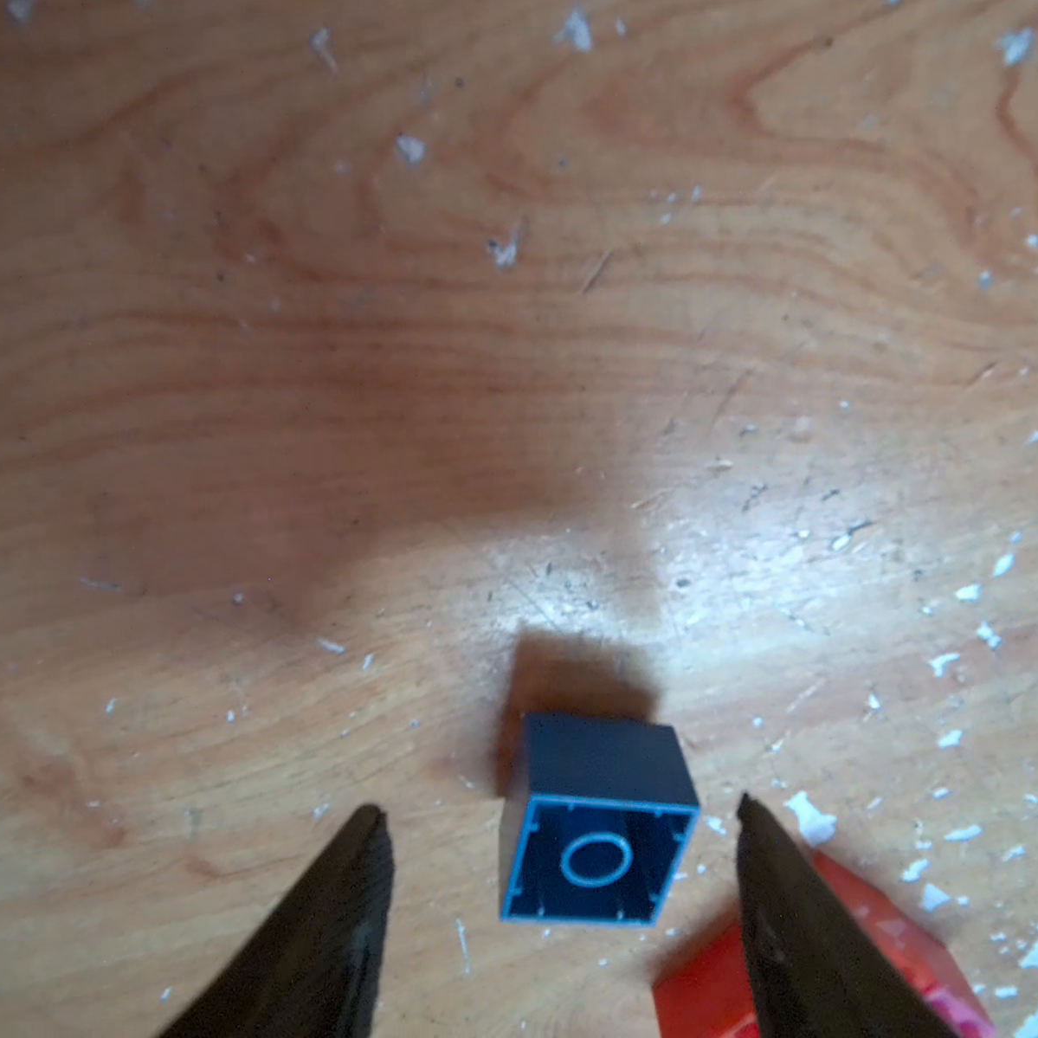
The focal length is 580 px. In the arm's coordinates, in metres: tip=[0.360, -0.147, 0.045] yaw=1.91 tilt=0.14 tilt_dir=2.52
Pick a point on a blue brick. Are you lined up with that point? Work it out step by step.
Blue brick: pixel (599, 809)
Spot straight below the gripper: (546, 771)
Gap right in the image ~ 0.010 m
Gap up in the image ~ -0.010 m
Image right, in the arm's axes = (cos(yaw), sin(yaw)) = (cos(1.91), sin(1.91)) = (-0.333, 0.943)
Image up, in the arm's axes = (-sin(yaw), cos(yaw)) = (-0.943, -0.333)
Move = gap right * image right + gap up * image up = 0.010 * (-0.333, 0.943) + (-0.010) * (-0.943, -0.333) = (0.006, 0.013) m
New position = tip + move = (0.360, -0.147) + (0.006, 0.013) = (0.366, -0.134) m
Distance to move = sqrt(0.006**2 + 0.013**2) = 0.014 m
Lined up (within 0.02 m)? 0.014 < 0.02, so yes
